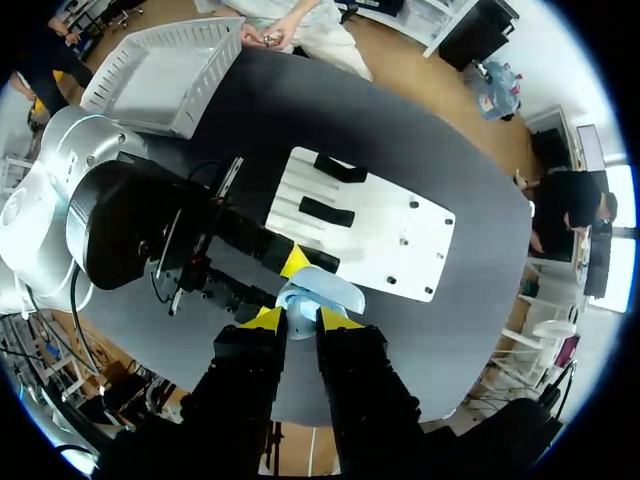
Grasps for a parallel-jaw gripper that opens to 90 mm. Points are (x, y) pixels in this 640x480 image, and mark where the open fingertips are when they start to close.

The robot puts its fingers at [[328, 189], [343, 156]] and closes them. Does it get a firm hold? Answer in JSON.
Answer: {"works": true}

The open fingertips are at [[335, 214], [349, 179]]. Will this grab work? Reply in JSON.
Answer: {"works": false, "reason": "finger_hits_object"}

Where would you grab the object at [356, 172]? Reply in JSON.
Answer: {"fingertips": [[332, 186], [341, 159]]}

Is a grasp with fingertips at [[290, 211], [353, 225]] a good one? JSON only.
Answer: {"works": true}

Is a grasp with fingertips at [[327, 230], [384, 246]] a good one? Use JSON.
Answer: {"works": false, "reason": "slips"}

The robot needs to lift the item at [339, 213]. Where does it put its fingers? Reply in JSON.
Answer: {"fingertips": [[291, 210], [353, 225]]}

